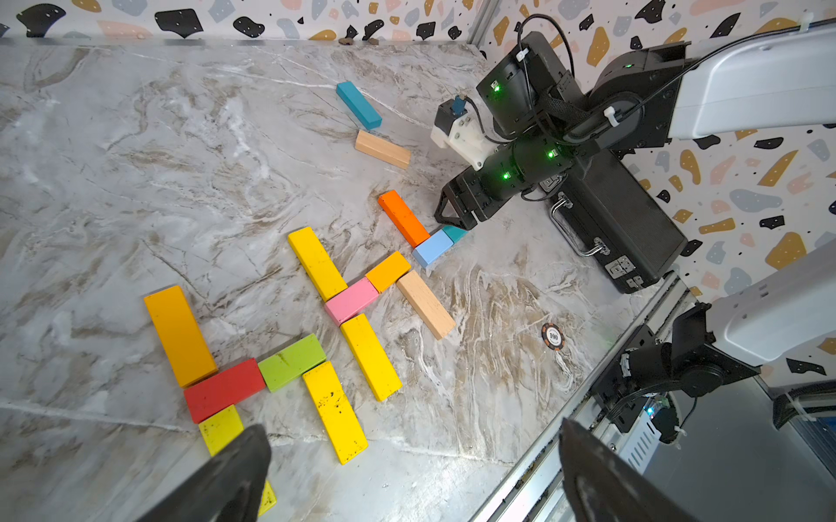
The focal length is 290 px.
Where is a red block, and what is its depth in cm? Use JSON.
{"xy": [223, 389], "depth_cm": 26.8}
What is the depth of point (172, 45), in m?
0.429
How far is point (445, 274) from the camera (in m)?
0.430
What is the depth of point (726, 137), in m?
0.521
